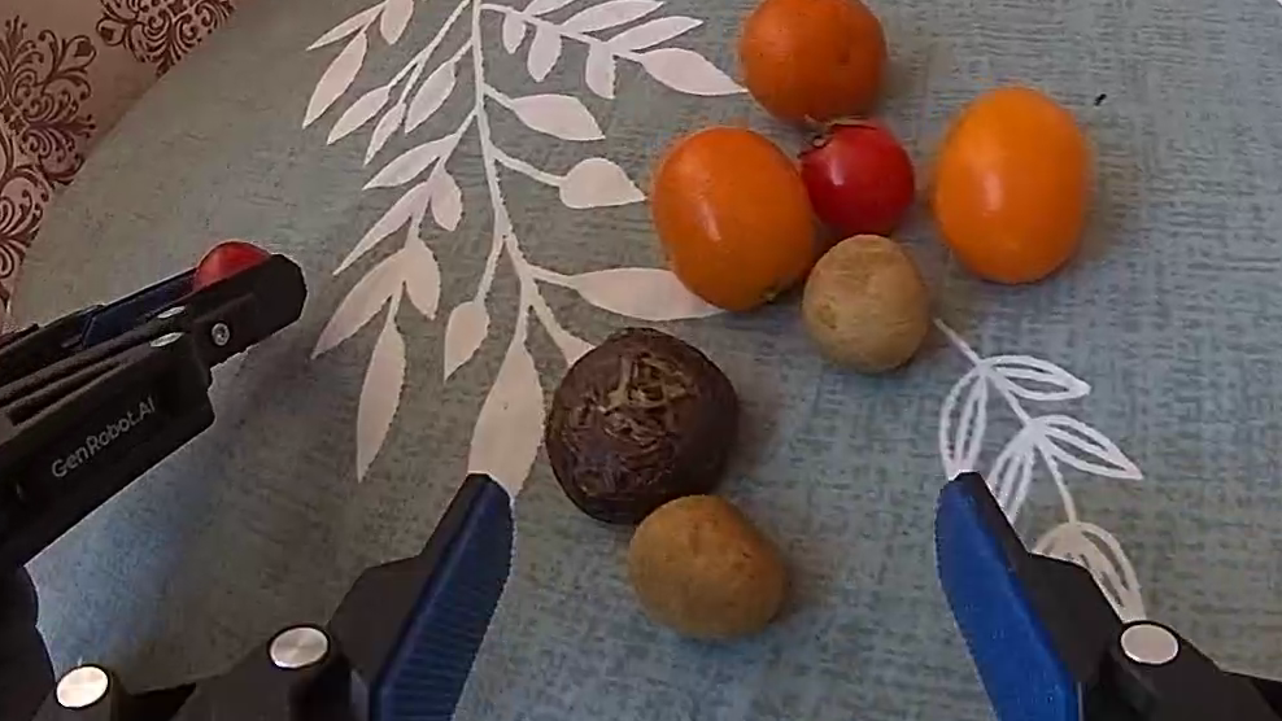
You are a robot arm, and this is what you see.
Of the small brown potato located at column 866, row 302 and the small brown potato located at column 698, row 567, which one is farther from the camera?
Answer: the small brown potato located at column 866, row 302
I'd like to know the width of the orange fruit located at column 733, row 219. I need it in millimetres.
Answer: 33 mm
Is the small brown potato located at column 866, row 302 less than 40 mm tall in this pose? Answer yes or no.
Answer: yes
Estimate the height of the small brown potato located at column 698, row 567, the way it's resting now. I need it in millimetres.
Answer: 21 mm
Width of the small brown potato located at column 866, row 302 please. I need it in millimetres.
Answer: 24 mm
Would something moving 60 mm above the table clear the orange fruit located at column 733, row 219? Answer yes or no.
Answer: yes
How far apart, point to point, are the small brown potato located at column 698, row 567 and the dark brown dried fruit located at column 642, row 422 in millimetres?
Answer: 32 mm
